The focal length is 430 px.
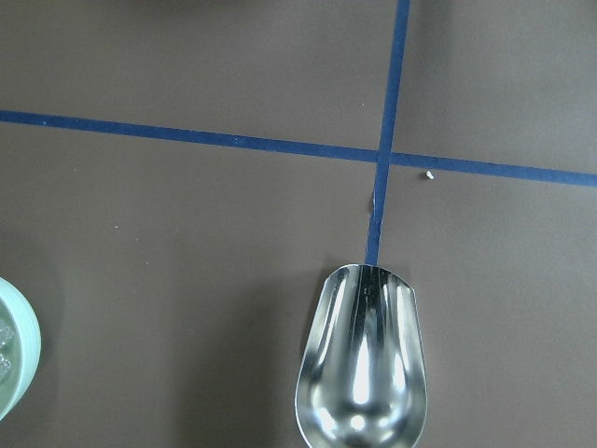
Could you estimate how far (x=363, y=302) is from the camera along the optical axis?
0.339m

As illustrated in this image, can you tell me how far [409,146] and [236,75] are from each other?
0.507 feet

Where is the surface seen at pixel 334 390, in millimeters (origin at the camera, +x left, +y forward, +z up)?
(-27, 331, -129)

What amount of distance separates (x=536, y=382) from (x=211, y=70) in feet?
1.210

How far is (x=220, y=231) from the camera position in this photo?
359mm

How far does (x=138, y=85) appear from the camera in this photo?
36.1cm

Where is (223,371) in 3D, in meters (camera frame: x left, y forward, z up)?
(0.063, 0.359, -0.123)

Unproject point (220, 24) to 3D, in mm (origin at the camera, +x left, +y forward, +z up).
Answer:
(66, 358, 164)

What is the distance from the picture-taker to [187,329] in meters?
0.360

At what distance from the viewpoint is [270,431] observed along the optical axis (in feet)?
1.175

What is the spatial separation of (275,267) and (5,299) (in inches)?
8.01

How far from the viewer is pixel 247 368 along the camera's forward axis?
358mm

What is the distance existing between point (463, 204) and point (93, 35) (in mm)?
339

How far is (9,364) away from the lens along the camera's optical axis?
359 millimetres

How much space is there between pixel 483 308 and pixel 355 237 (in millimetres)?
118

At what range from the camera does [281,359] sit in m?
0.357

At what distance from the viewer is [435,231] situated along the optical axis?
35.2 centimetres

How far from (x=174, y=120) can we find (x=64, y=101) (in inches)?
3.78
